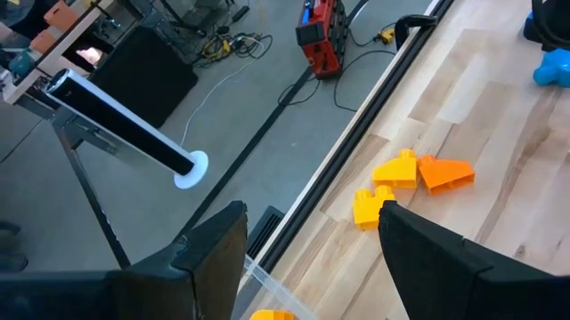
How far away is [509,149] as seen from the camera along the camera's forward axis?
415 mm

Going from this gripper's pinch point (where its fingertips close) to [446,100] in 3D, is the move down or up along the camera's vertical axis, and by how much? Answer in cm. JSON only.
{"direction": "up", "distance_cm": 12.7}

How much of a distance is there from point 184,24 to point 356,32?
1892 millimetres

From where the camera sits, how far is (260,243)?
892 mm

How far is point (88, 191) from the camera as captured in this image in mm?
2502

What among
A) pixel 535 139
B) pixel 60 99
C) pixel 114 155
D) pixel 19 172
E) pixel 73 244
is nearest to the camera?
pixel 535 139

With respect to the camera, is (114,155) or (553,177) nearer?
(553,177)

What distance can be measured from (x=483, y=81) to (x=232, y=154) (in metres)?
1.61

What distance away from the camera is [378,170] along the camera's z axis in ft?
1.50

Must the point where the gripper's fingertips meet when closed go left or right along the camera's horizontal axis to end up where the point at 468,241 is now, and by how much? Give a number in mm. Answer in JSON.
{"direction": "right", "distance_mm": 35}

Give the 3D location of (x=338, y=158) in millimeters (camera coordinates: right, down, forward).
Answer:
(94, -7, 527)

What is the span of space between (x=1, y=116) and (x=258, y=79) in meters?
3.79

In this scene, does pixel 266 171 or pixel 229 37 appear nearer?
pixel 266 171

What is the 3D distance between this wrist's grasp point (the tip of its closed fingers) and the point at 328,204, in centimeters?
40.2

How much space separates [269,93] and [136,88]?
1074mm

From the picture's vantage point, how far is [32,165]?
131.65 inches

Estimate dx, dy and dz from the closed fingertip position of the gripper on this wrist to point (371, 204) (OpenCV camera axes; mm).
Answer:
(118, 44, 328)

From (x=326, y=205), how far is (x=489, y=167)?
0.827 feet

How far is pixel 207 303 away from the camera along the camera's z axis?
0.07 meters

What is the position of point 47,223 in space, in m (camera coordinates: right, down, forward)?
(-2.166, 0.551, 2.574)

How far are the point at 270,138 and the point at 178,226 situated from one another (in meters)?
0.82

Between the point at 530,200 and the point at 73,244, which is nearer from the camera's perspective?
the point at 530,200

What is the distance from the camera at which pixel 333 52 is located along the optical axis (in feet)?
5.40

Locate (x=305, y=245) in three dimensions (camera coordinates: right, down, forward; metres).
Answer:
(0.031, 0.140, 0.485)

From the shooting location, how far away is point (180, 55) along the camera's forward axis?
100.94 inches

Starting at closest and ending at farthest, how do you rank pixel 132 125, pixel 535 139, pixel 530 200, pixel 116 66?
pixel 530 200, pixel 535 139, pixel 132 125, pixel 116 66

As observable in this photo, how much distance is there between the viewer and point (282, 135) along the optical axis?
181.4cm
